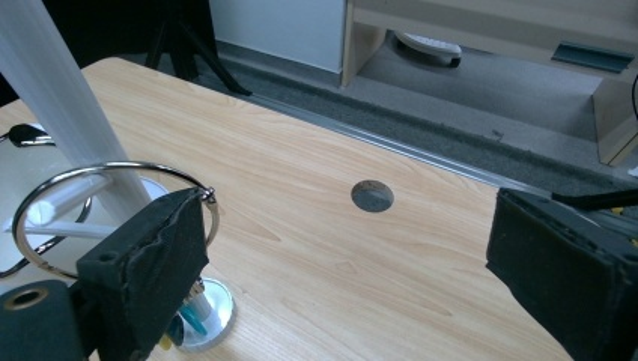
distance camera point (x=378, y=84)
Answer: Around 163.8cm.
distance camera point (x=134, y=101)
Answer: Around 50.2cm.
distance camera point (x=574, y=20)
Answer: Around 107.6cm.
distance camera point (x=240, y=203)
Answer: Around 37.1cm.
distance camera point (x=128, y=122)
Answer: Around 46.6cm.
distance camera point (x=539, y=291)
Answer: Around 7.5cm.
